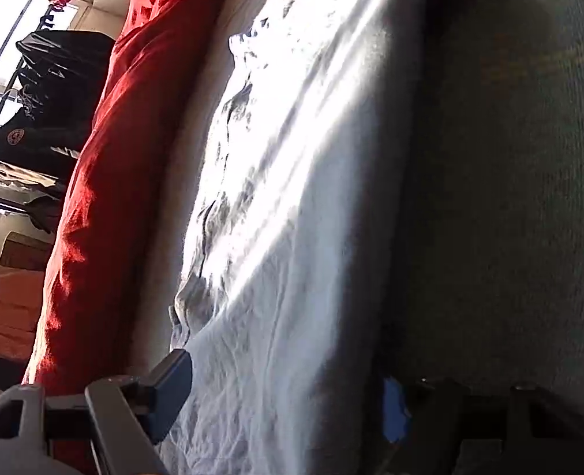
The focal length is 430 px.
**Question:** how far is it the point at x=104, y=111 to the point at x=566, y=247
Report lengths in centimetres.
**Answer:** 79.5 cm

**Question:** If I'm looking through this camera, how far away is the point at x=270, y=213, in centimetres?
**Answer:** 25.8 cm

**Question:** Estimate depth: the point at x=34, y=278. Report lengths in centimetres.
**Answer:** 145.2 cm

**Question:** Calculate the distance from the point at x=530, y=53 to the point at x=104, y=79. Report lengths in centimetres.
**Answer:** 178.3 cm

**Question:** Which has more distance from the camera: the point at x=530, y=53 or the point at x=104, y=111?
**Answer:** the point at x=104, y=111

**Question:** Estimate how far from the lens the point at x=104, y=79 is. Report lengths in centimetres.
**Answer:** 157.0 cm

